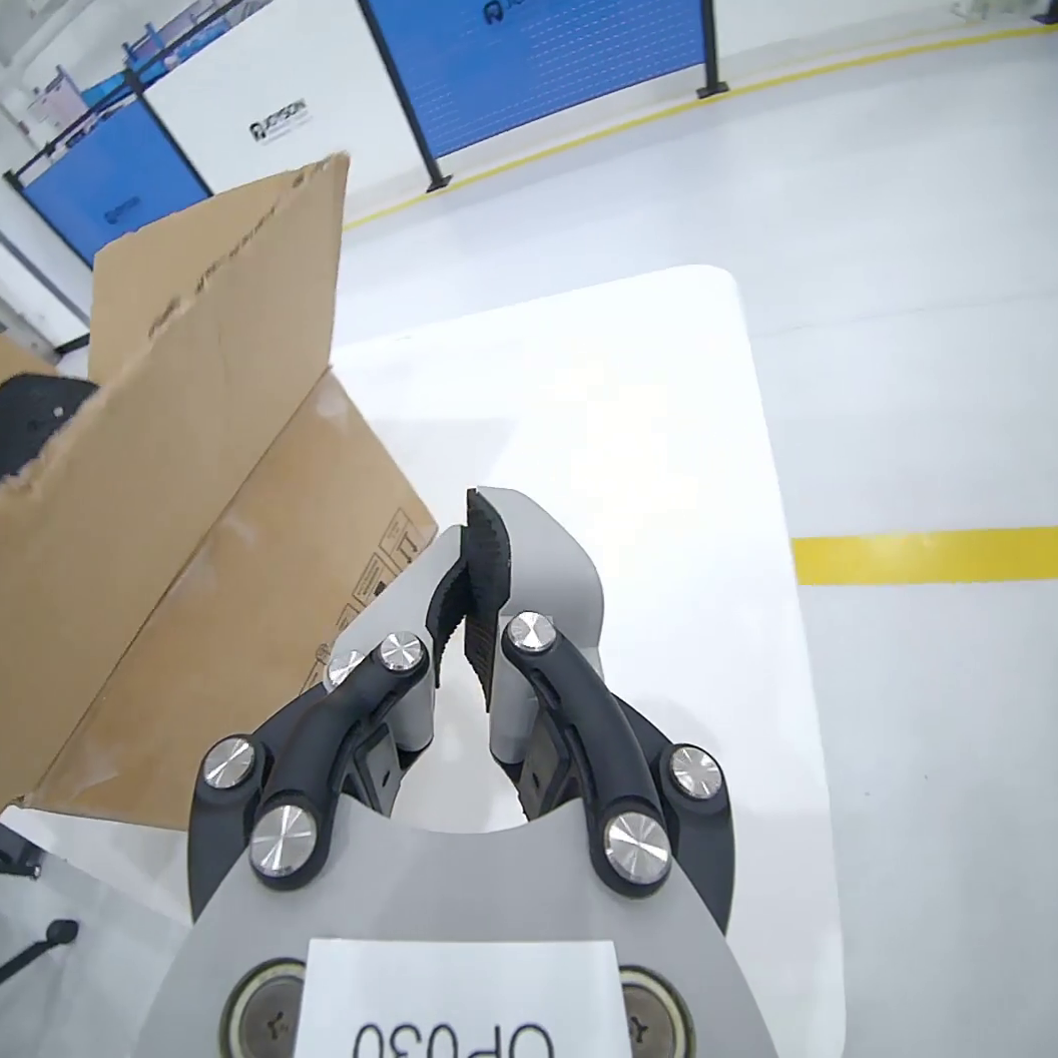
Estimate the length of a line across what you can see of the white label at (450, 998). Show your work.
Physical span ≈ 3.3 cm
Opposite edges: (303, 998), (621, 998)
Span in pixels = 621 − 303 = 318 px
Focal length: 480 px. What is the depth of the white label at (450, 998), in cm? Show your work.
Depth = focal length × physical span / span in pixels = 480 × 3.3 / 318 = 5.0 cm
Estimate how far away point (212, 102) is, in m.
2.46
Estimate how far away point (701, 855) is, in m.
0.06
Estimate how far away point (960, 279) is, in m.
1.02
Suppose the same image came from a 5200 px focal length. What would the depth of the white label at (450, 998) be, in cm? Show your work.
Depth = focal length × physical span / span in pixels = 5200 × 3.3 / 318 = 54.0 cm
